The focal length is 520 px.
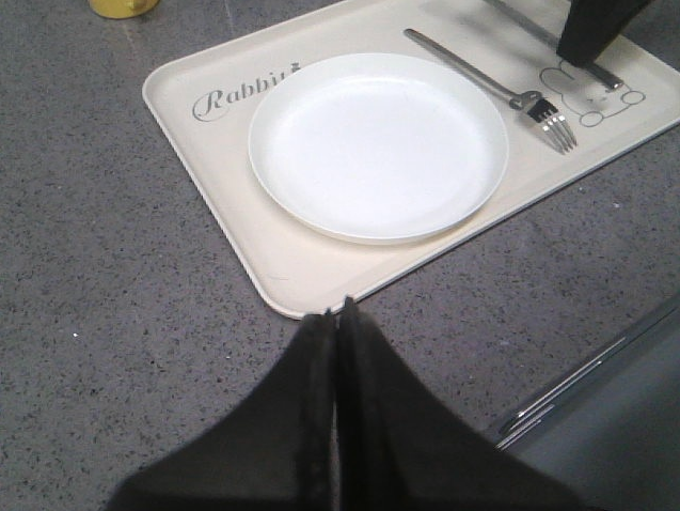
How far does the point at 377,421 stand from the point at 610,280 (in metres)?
0.295

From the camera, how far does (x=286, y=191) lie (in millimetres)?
357

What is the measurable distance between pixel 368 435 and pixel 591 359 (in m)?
0.262

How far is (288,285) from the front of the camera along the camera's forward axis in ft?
1.069

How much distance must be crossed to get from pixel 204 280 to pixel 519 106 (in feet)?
0.897

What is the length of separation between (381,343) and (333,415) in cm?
1.6

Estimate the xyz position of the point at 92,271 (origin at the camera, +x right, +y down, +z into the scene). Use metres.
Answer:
(-0.157, 0.010, 0.334)

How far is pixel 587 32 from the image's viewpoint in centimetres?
36.3

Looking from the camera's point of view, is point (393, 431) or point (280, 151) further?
point (280, 151)

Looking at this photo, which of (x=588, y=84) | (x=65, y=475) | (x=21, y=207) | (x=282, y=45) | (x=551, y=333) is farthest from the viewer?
(x=282, y=45)

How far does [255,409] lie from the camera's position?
0.079m

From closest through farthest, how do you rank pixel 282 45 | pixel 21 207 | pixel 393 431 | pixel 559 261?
1. pixel 393 431
2. pixel 559 261
3. pixel 21 207
4. pixel 282 45

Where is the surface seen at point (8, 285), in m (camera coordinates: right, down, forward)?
(-0.206, 0.019, 0.329)

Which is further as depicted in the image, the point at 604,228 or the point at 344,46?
the point at 344,46

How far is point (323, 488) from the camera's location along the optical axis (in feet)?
0.224

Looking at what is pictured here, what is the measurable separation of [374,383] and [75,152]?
378 mm

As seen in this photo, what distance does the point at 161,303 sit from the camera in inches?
12.66

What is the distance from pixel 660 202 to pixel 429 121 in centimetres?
16.8

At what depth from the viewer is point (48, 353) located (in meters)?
0.305

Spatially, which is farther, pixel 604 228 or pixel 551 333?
pixel 604 228

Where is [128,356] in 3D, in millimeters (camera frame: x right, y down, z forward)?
(-120, 57, 303)

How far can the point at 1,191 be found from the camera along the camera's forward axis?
1.218 ft

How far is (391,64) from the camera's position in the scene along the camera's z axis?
0.419m
